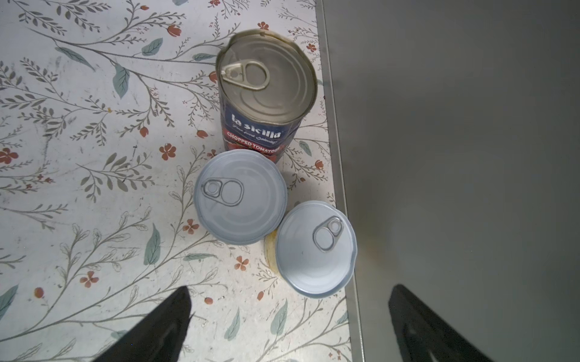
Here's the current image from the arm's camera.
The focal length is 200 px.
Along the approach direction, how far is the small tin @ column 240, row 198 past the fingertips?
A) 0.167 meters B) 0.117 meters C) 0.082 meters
C)
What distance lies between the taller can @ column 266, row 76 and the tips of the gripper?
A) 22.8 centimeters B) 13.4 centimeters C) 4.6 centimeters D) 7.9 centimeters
B)
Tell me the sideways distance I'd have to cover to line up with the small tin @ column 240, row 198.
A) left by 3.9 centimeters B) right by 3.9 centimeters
A)
